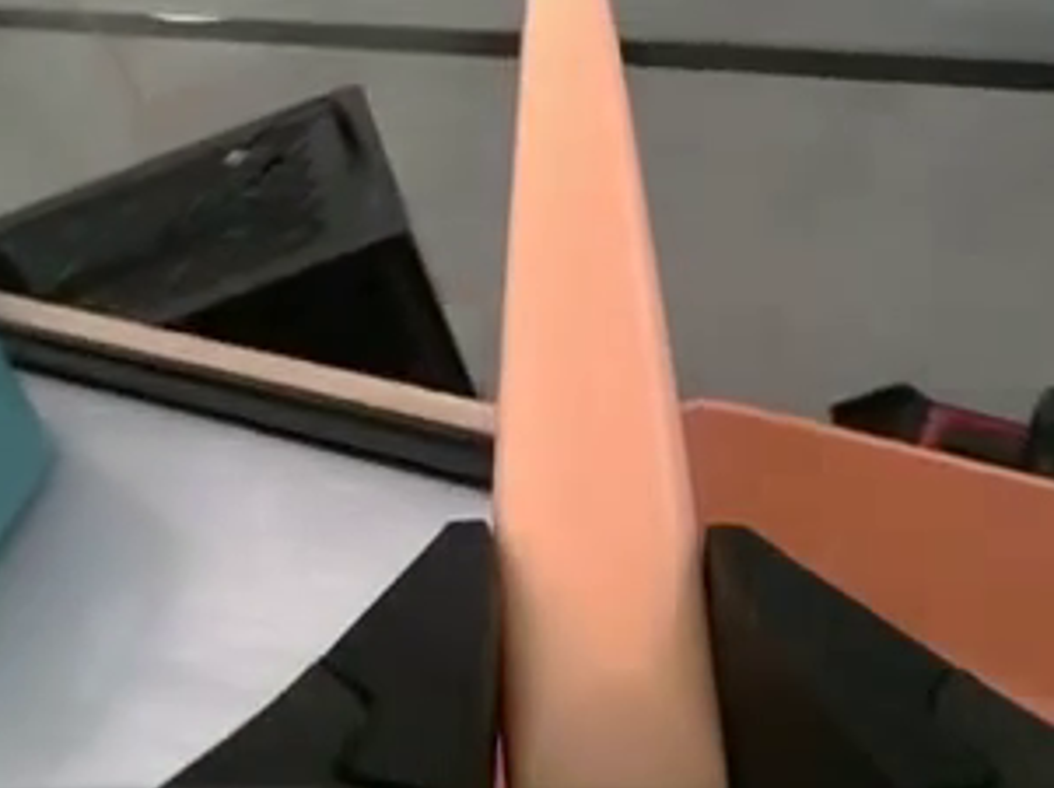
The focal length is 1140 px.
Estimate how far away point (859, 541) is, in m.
0.383
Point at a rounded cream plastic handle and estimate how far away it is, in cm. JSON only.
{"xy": [607, 660], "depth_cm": 9.5}
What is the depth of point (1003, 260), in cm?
155.1
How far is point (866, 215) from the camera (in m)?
1.647
